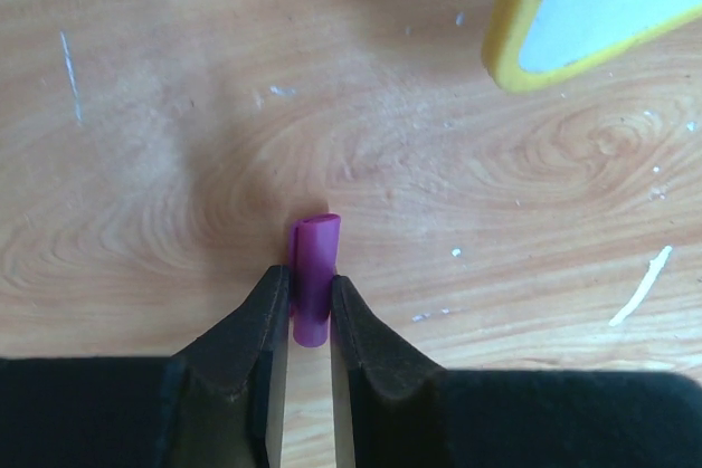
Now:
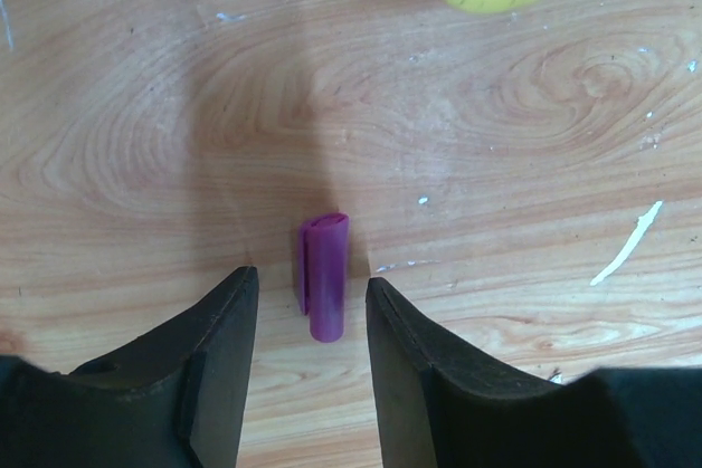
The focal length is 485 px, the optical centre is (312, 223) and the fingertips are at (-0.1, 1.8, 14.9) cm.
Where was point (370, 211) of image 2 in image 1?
[408, 264]
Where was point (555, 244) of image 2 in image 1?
[576, 288]
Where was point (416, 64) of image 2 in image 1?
[450, 129]
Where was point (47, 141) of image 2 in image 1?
[107, 206]
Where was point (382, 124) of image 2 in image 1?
[420, 184]
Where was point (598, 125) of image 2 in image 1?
[612, 180]
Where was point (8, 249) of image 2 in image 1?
[60, 310]
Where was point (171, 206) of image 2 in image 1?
[222, 264]
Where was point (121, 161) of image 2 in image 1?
[176, 223]
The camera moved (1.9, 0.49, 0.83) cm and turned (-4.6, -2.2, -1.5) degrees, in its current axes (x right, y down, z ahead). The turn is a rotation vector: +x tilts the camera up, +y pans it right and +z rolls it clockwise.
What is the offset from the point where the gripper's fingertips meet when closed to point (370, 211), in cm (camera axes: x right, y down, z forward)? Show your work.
Same point in image 1: (408, 264)
Lens distortion: small
With the camera's turn undone = (408, 264) rotated by (4.6, 2.2, 1.5) degrees = (427, 228)
Disparity in x = 427 - 370 = 57 px
Pixels from centre = 427 - 312 = 115 px
Depth = (focal length × move right - pixels from centre × move ahead) / disparity = (485 × 1.9 - 115 × 0.83) / 57 = (921.5 - 95.45) / 57 = 826.05 / 57 = 14.5 cm
Right of the camera = (x - centre x) × depth / focal length = (370 - 312) × 14.5 / 485 = 1.7 cm
Down from the camera = (y - centre y) × depth / focal length = (211 - 223) × 14.5 / 485 = -0.4 cm
From the fingertips = (right, down, depth) - fingertips = (1.7, -0.4, 14.5) - (-0.1, 1.8, 14.9) = (1.8, -2.2, -0.4) cm
Between the fingers? maybe
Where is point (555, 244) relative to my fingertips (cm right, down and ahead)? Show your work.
Same point in image 1: (576, 288)
Lens distortion: small
With the camera's turn undone = (576, 288) rotated by (4.6, 2.2, 1.5) degrees = (597, 257)
Disparity in x = 597 - 555 = 42 px
Pixels from centre = 597 - 312 = 285 px
Depth = (focal length × move right - pixels from centre × move ahead) / disparity = (485 × 1.9 - 285 × 0.83) / 42 = (921.5 - 236.55) / 42 = 684.95 / 42 = 16.3 cm
Right of the camera = (x - centre x) × depth / focal length = (555 - 312) × 16.3 / 485 = 8.2 cm
Down from the camera = (y - centre y) × depth / focal length = (244 - 223) × 16.3 / 485 = 0.7 cm
From the fingertips = (right, down, depth) - fingertips = (8.2, 0.7, 16.3) - (-0.1, 1.8, 14.9) = (8.3, -1.1, 1.4) cm
Between the fingers? no
